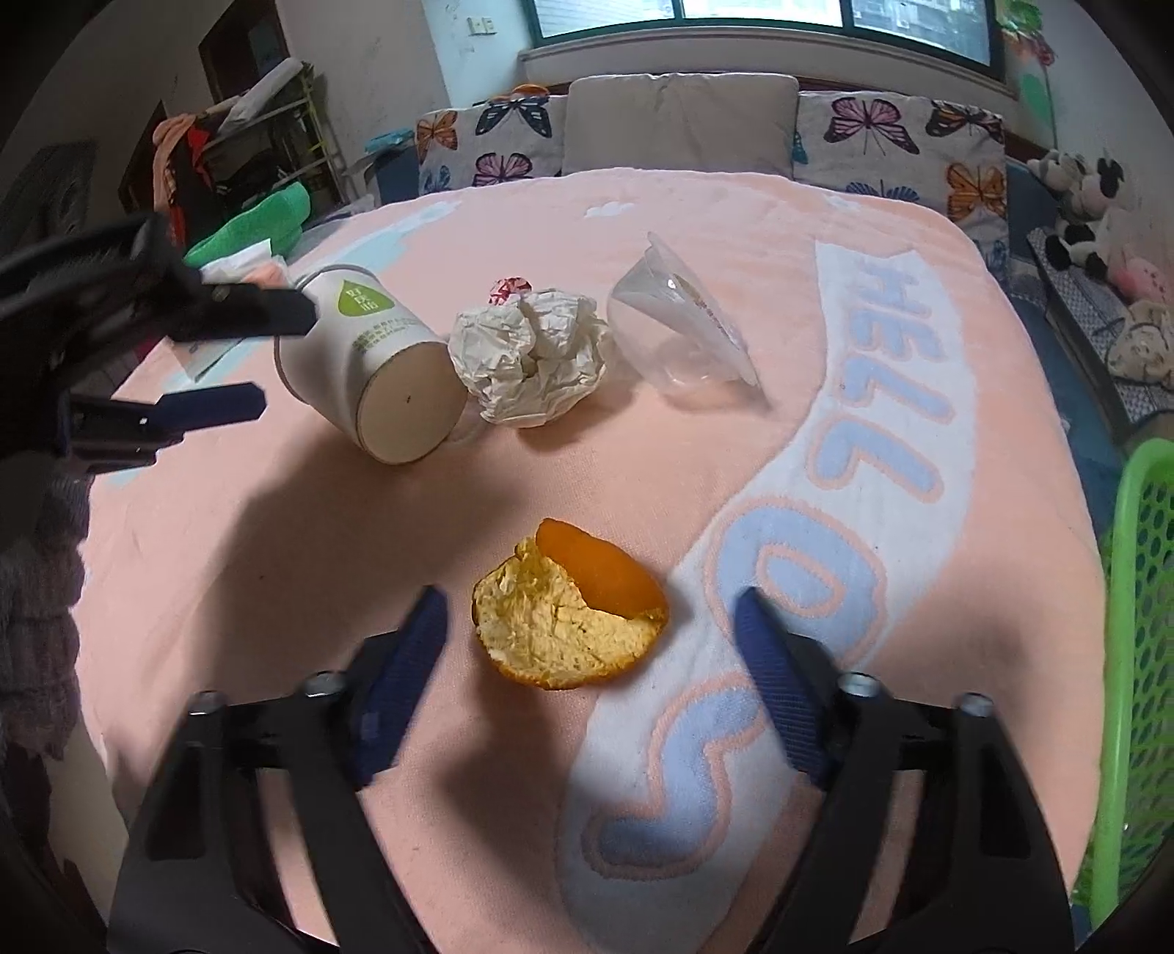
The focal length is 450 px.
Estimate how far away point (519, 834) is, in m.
0.09
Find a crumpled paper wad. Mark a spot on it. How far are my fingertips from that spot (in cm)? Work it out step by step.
Where the fingertips would meet: pixel (595, 598), depth ≈ 12.9 cm
Crumpled paper wad: pixel (531, 356), depth ≈ 14.7 cm
Ahead = object depth - fingertip depth = 14.7 - 12.9 = 1.8 cm
Right of the fingertips ≈ -2.1 cm
Down from the fingertips ≈ -7.6 cm
Distance = √(ahead² + right² + down²) = √(1.8² + (-2.1)² + (-7.6)²) = 8.1 cm
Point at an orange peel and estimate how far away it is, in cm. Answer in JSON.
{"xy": [569, 609], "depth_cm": 11.0}
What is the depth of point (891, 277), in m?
0.22
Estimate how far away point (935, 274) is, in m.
0.22
